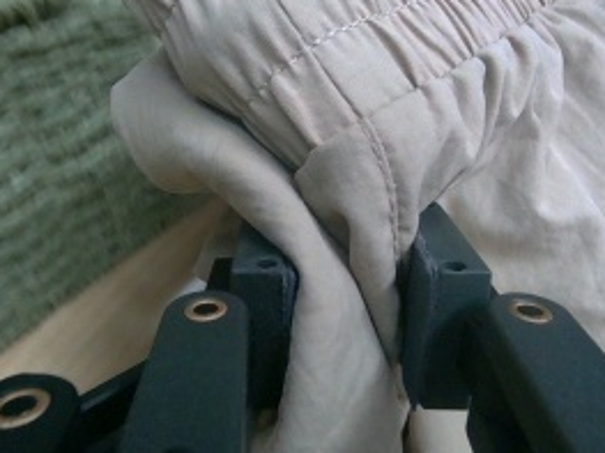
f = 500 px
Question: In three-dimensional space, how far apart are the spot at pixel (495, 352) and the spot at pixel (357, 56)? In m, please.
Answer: 0.054

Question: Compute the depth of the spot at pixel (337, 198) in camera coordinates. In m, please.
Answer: 0.083

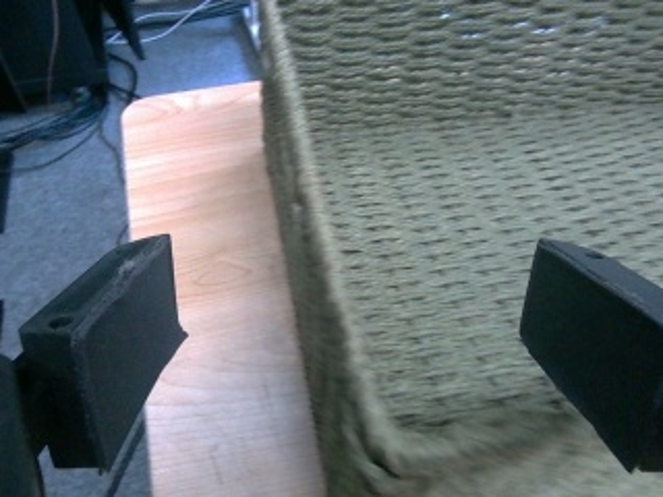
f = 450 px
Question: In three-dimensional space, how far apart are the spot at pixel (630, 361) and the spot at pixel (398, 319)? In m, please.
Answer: 0.167

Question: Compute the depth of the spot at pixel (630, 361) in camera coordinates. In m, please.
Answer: 0.076

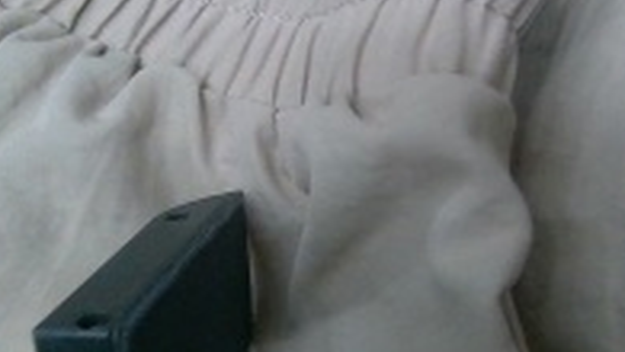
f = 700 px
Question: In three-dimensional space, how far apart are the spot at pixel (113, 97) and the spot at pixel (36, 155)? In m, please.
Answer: 0.016

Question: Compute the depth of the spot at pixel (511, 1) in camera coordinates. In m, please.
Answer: 0.085

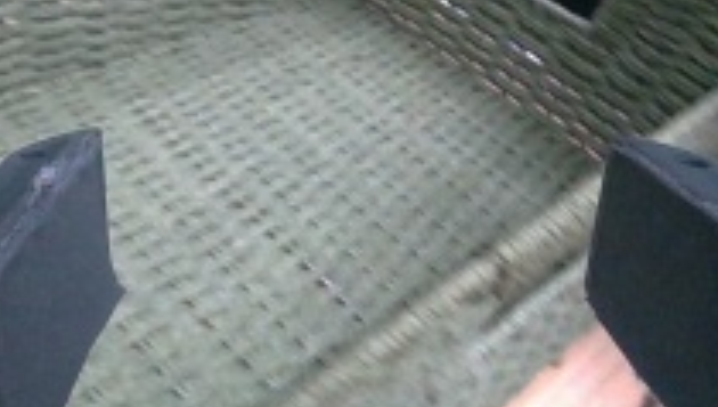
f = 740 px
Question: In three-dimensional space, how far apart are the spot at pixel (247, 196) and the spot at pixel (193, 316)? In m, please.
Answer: 0.073

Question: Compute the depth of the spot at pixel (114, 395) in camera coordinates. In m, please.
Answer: 0.256

